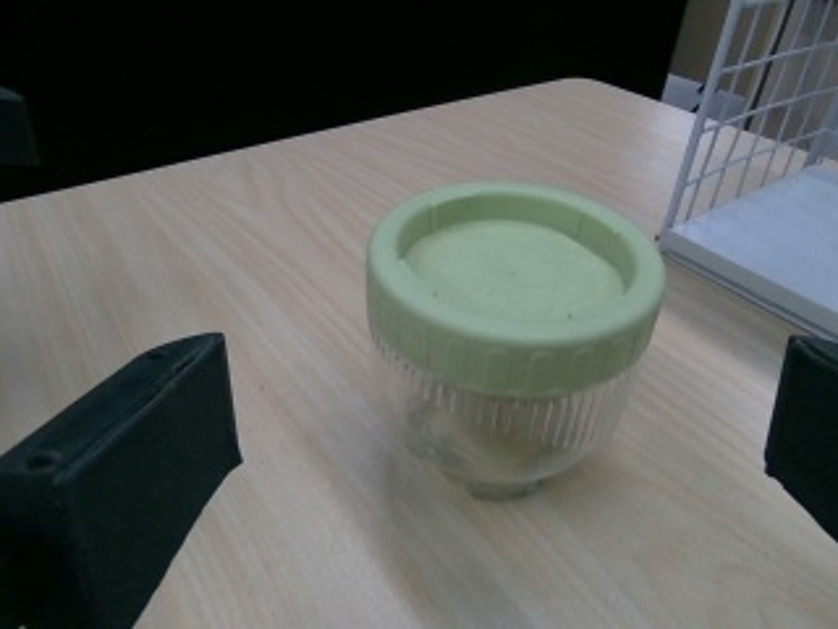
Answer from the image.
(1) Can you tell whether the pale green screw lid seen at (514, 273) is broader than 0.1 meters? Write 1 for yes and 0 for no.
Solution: 0
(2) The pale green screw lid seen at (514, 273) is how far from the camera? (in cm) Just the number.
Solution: 16.2
